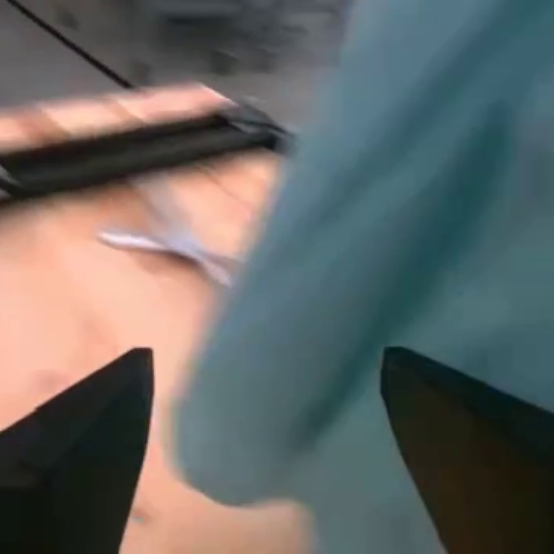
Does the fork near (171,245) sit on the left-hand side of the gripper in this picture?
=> Yep.
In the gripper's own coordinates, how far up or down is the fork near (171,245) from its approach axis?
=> Shift 56 millimeters down.
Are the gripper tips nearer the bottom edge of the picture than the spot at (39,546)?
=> Nope.
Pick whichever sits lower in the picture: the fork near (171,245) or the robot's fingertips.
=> The robot's fingertips are lower in the picture.
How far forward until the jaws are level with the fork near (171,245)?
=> 282 millimeters ahead.
